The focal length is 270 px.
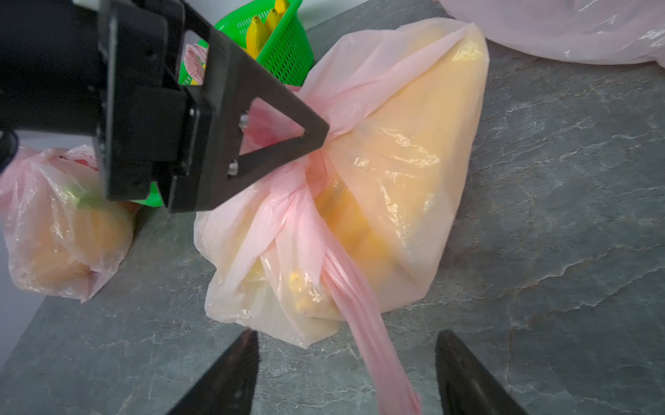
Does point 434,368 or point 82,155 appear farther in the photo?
point 82,155

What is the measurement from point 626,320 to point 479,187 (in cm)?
12.0

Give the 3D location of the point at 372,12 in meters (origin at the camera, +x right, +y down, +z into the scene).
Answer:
(0.070, -0.315, 0.449)

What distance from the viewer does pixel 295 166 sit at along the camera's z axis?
0.475ft

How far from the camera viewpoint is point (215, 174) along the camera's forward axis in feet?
0.380

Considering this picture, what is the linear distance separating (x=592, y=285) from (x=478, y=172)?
0.360ft

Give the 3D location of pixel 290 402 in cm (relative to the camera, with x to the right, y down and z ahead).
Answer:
(-3.5, 15.3, 23.5)

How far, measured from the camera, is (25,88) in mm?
83

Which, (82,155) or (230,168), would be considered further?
(82,155)

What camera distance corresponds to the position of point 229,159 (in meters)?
0.119

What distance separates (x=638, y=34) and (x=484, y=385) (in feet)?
0.908

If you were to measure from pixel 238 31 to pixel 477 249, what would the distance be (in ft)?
1.795

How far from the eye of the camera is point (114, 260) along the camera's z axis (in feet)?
1.559

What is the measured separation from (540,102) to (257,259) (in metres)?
0.277

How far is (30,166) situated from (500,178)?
0.615 metres

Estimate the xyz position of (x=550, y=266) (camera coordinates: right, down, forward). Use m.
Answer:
(0.154, 0.039, 0.184)

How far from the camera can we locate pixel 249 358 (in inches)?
3.85

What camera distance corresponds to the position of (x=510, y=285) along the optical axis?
0.192 m

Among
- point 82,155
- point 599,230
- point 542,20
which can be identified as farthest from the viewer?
point 82,155

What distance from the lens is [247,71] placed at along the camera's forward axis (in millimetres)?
107

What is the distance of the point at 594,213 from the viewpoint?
184 mm

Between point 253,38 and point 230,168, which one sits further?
point 253,38

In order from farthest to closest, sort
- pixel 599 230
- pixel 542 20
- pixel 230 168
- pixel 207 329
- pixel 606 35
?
pixel 207 329 > pixel 542 20 > pixel 606 35 > pixel 599 230 > pixel 230 168
